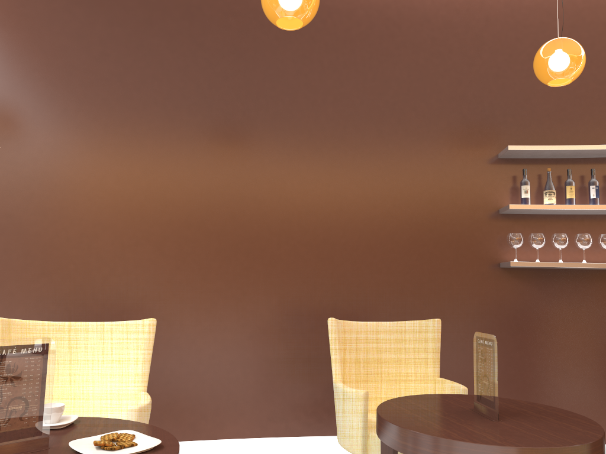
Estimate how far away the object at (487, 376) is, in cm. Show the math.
Edges: (486, 333), (486, 416)
True size ~ 34.9 cm
Apparent size = 416 - 333 = 83 px
Focal length ~ 520 px
Distance = focal length * true size / apparent size = 520 * 34.9 / 83 = 218.7 cm
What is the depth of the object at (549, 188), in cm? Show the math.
Edges: (550, 168), (549, 204)
True size ~ 27.9 cm
Apparent size = sqrt((550 - 549)**2 + (204 - 168)**2) = 36 px
Distance = focal length * true size / apparent size = 520 * 27.9 / 36 = 403.0 cm
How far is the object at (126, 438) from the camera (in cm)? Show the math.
Edges: (117, 437), (135, 437)
True size ~ 5.9 cm
Apparent size = 135 - 117 = 18 px
Distance = focal length * true size / apparent size = 520 * 5.9 / 18 = 170.4 cm
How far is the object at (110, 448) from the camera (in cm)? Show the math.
Edges: (103, 449), (122, 447)
True size ~ 5.7 cm
Apparent size = sqrt((122 - 103)**2 + (449 - 447)**2) = 19 px
Distance = focal length * true size / apparent size = 520 * 5.7 / 19 = 156.0 cm
